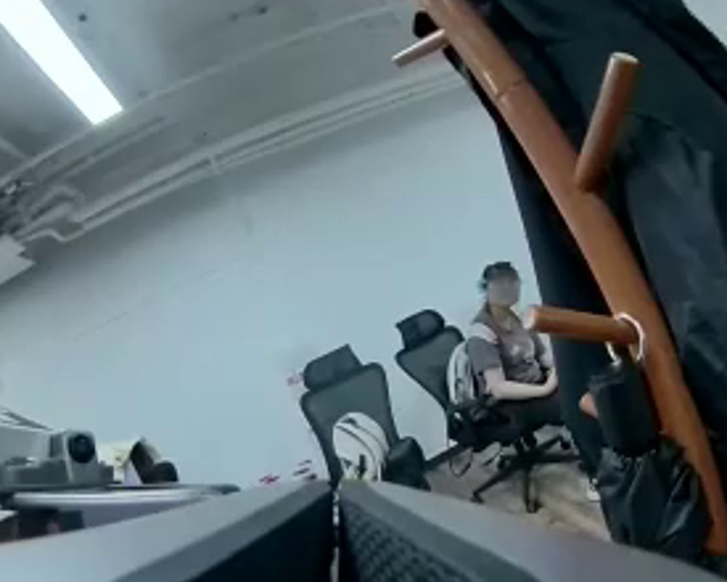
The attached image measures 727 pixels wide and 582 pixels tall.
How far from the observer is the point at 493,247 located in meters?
3.28

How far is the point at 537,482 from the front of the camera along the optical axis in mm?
1977

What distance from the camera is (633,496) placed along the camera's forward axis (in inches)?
8.82

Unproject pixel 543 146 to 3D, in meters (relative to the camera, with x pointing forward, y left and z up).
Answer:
(0.275, -0.133, 0.107)

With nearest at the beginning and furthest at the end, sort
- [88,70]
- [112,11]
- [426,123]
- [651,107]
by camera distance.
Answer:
[651,107] < [88,70] < [112,11] < [426,123]

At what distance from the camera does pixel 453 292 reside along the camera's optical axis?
3163mm

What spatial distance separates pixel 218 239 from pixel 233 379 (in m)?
1.11

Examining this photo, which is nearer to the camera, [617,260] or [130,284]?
[617,260]

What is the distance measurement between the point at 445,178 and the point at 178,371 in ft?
8.85

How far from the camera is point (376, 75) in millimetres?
3188

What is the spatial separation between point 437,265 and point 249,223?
154.8cm

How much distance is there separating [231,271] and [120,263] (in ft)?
3.12

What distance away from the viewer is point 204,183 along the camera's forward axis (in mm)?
3123

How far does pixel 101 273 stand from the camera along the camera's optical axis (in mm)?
2909

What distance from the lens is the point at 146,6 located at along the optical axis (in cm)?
221.6

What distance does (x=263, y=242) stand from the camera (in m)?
3.09

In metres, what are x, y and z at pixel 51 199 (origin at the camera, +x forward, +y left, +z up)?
(2.464, 2.306, 0.683)

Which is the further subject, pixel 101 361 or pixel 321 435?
pixel 101 361

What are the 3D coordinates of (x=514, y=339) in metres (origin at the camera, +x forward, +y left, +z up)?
(1.969, -0.769, -0.249)

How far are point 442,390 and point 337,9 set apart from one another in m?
3.25

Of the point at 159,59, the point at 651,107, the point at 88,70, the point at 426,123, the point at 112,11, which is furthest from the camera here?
the point at 426,123

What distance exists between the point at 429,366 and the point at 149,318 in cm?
216.3

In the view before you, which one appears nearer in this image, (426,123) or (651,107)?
(651,107)
